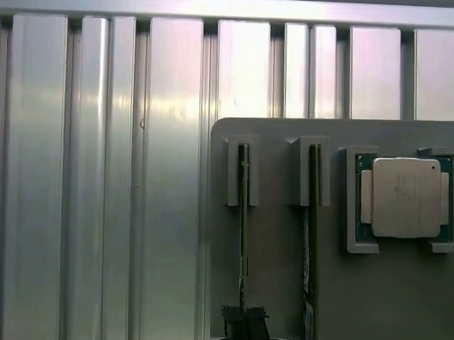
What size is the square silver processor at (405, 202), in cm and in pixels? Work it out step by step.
Physical size ~ 4.3 cm
Opposite edges: (405, 157), (405, 238)
Apparent size = 238 - 157 = 81 px
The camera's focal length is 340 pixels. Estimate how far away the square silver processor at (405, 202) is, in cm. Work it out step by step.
Depth = focal length * physical size / apparent size = 340 * 4.3 / 81 = 18.0 cm
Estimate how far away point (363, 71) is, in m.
0.202
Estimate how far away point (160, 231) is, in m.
0.196
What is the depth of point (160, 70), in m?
0.198
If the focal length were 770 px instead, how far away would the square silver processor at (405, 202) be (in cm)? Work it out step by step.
Depth = focal length * physical size / apparent size = 770 * 4.3 / 81 = 40.9 cm
